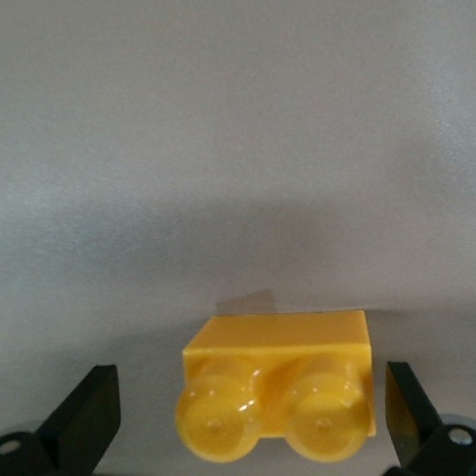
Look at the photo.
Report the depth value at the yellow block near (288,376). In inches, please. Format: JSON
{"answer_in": 5.7}
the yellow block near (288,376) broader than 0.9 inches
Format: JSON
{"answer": true}
